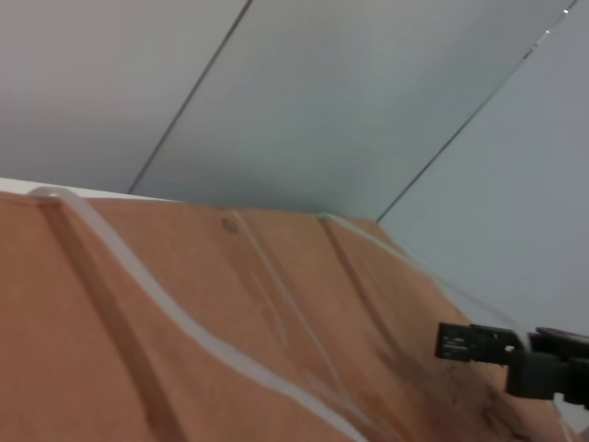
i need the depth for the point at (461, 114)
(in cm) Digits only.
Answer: 80.0
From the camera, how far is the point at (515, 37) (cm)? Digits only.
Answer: 74.3
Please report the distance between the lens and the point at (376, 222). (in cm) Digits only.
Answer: 89.7
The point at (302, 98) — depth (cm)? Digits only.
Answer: 68.4
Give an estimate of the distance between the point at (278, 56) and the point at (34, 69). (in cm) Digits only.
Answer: 25.3
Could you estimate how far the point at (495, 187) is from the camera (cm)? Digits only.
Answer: 78.2
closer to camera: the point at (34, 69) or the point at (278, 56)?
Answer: point at (34, 69)
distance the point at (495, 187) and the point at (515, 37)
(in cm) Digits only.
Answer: 19.9
